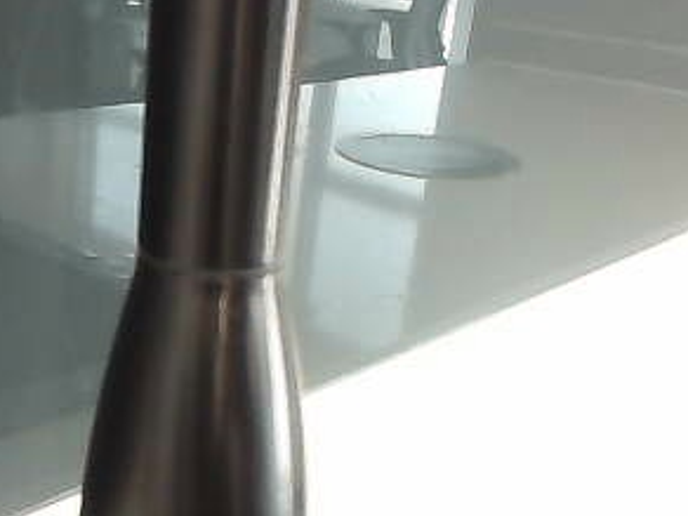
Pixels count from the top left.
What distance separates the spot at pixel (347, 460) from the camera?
I'd say 35.0 cm.
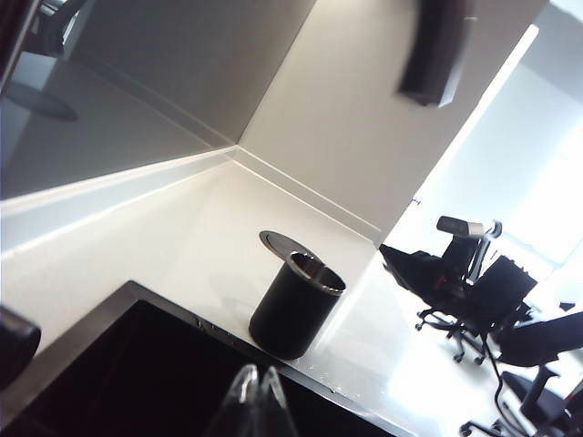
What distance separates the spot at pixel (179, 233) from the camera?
I'd say 68.6 cm.
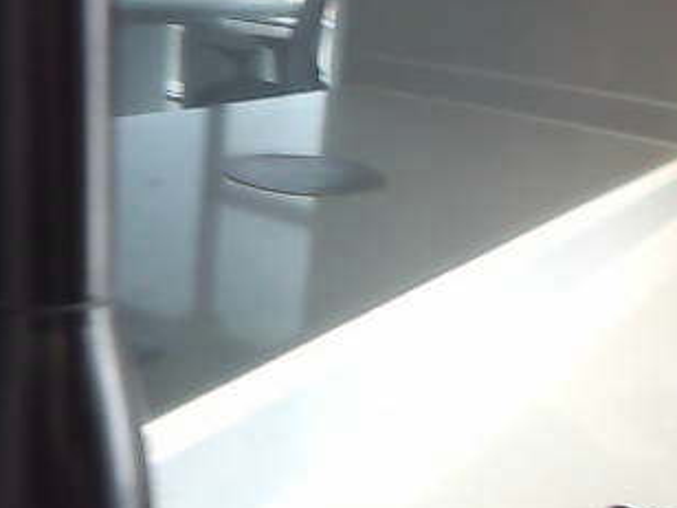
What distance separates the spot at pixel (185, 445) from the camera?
I'd say 34.1 cm.
